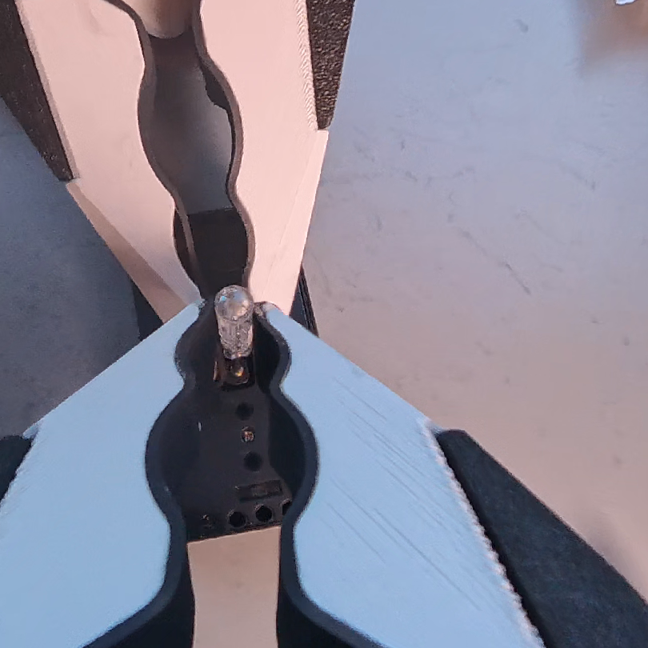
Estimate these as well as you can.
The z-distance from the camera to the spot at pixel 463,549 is eight centimetres.
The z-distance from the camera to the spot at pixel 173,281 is sixteen centimetres.
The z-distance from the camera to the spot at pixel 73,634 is six centimetres.
